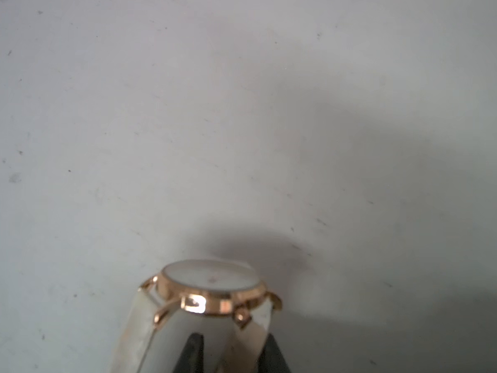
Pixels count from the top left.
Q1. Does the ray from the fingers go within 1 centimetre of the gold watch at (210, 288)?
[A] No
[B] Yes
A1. [A]

